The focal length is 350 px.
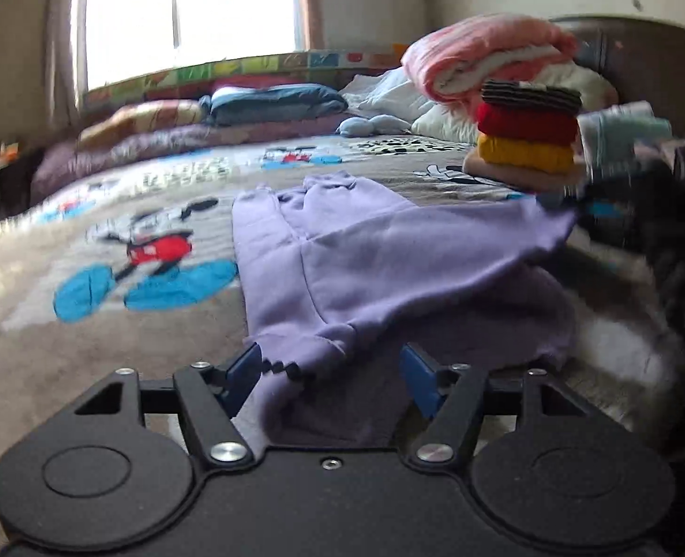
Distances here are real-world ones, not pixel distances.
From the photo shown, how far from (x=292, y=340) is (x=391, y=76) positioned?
1618 mm

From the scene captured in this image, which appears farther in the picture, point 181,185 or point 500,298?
point 181,185

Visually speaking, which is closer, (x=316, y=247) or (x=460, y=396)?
(x=460, y=396)

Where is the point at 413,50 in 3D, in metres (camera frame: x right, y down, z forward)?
(0.289, -0.896, 1.152)

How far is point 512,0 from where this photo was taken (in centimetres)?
111.9

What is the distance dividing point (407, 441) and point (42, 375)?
0.26 m

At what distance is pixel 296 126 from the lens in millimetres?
1280

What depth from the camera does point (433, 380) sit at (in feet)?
0.33

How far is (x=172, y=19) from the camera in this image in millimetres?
1324

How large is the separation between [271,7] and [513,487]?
2.18 m

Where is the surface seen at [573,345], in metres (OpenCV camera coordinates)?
(0.168, 0.050, 0.211)

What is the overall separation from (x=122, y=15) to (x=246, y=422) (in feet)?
6.98

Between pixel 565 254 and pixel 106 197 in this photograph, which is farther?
pixel 106 197

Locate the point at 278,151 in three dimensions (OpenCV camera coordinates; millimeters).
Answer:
(-190, -379, 986)

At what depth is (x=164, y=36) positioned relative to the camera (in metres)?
1.36

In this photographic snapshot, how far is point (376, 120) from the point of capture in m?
1.18

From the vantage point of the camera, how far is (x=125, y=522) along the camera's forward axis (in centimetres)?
3.8

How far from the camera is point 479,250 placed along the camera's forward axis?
24.7 cm

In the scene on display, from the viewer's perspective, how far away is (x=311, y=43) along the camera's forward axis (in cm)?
159.5

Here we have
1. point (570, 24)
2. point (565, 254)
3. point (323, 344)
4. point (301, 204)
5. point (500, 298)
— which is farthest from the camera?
point (570, 24)

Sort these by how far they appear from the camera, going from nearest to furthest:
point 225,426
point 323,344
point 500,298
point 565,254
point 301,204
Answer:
point 225,426 → point 323,344 → point 500,298 → point 565,254 → point 301,204

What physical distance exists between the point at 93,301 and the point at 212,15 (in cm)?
190.5

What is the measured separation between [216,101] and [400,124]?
74.1cm
